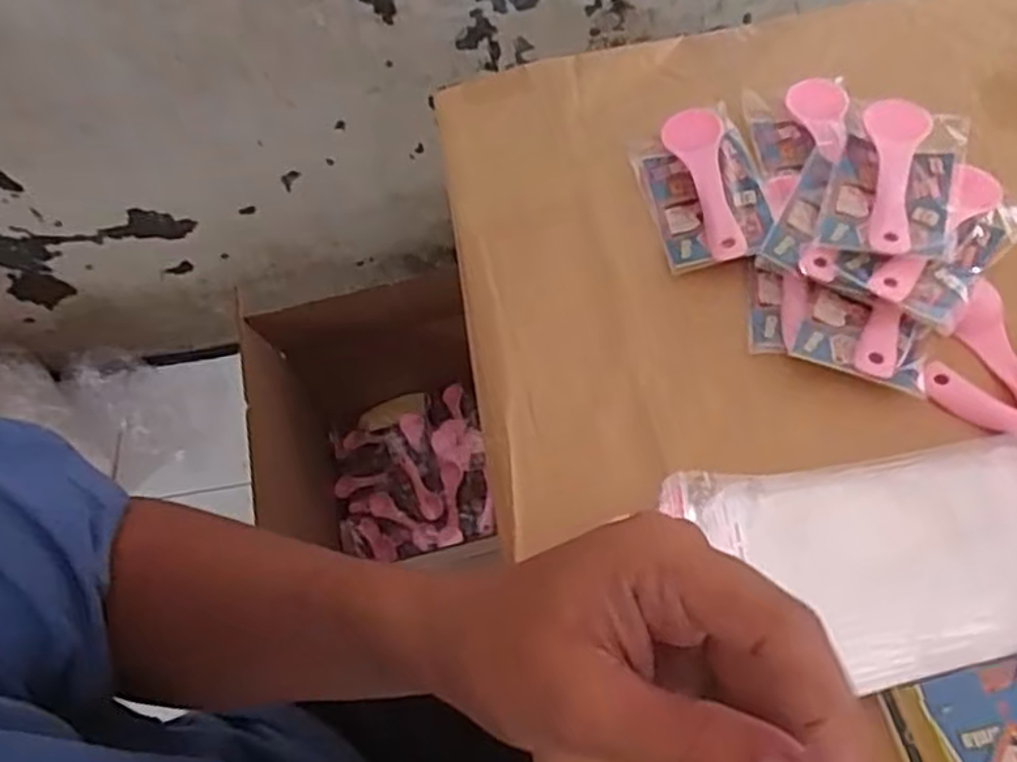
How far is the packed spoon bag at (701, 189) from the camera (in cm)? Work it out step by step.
Edge pixels: (676, 113), (729, 263)
Real span ~ 9.3 cm
Span in pixels = sqrt((729 - 676)**2 + (263 - 113)**2) = 159 px
Focal length ~ 820 px
Distance from the camera = focal length * real span / span in pixels = 820 * 9.3 / 159 = 48.0 cm
